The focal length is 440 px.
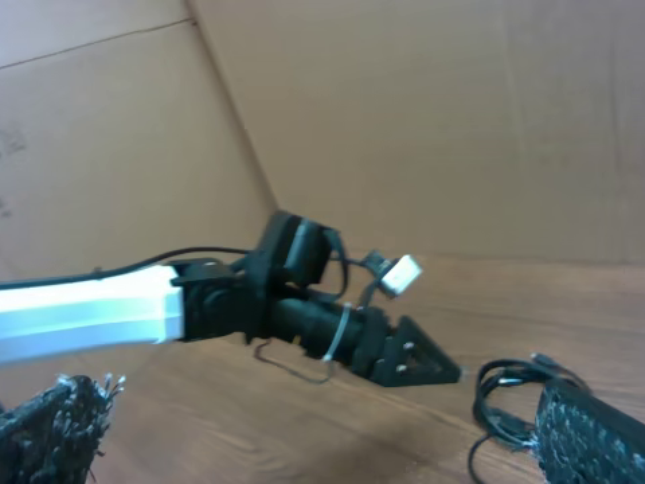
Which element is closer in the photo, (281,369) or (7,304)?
(7,304)

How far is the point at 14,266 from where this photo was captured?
0.843 meters

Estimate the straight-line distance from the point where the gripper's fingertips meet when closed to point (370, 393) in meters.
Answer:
0.638

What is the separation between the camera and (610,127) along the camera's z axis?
2.068 ft

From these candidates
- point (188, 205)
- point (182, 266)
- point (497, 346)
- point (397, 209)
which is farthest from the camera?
point (188, 205)

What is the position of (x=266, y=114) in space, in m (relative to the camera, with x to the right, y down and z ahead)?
(-0.137, -0.314, 1.078)

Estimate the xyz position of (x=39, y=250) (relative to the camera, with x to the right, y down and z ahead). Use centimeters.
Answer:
(-56.8, 1.8, 87.5)

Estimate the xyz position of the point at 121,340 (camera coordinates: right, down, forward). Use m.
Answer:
(-0.165, 0.081, 0.359)

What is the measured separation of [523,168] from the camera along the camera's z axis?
2.443ft

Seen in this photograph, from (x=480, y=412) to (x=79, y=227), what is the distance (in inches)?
33.34

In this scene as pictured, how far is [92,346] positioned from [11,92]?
0.732m

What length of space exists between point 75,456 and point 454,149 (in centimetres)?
80.9

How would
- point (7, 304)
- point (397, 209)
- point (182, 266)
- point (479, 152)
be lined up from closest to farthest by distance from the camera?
point (7, 304) < point (182, 266) < point (479, 152) < point (397, 209)

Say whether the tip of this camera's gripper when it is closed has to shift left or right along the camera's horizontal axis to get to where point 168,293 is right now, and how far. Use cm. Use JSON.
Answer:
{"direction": "left", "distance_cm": 12.8}

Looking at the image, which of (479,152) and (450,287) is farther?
(450,287)

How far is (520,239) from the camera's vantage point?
82.1cm

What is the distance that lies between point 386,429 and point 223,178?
80.2cm

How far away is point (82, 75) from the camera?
922mm

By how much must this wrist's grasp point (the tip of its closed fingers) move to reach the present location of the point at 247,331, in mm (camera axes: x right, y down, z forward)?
(-69, 48, 307)

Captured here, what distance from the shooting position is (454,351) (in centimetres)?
69.9

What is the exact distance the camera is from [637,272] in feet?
2.277

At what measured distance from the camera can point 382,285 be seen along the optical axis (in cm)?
44.9

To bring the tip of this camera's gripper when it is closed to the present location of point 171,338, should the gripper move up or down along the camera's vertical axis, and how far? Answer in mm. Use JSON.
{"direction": "down", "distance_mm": 48}

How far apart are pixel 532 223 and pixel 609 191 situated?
0.137 metres

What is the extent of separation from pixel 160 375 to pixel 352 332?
704 mm

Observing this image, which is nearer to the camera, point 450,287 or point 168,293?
point 168,293

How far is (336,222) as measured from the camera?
1125 millimetres
